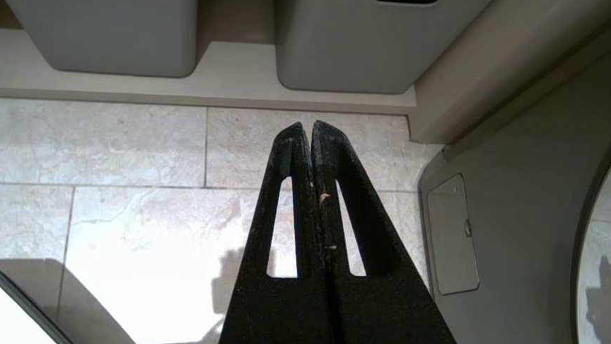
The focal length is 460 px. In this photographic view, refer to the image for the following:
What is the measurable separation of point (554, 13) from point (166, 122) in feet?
1.86

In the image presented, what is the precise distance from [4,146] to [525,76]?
0.76 meters

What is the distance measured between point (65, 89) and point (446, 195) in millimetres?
618

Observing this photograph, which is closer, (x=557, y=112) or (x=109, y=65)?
(x=557, y=112)

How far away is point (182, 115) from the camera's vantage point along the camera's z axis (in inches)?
30.36

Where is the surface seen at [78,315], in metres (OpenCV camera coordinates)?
(-0.320, 0.201, 0.635)

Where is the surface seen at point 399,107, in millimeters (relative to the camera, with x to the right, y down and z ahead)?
(164, -114, 832)

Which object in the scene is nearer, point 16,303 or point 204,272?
point 16,303

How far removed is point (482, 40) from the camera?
25.01 inches

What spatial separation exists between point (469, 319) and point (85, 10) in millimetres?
645

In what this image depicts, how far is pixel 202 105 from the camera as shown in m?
0.78

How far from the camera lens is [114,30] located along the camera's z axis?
601mm

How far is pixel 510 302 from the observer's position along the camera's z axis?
563 millimetres

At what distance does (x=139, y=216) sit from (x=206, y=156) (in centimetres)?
14.5

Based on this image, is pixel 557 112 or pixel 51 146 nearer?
pixel 557 112

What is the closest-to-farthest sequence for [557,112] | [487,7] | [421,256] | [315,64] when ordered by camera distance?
[557,112] < [487,7] < [315,64] < [421,256]

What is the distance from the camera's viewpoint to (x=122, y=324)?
645 mm

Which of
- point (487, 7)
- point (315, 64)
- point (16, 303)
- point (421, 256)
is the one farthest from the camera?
point (421, 256)

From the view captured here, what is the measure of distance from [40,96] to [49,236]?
0.23m

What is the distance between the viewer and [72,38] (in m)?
0.61

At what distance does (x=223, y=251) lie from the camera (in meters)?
0.71

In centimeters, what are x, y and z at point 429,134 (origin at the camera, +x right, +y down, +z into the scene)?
(21.4, -6.6, 82.3)

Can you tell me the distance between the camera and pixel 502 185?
0.60m
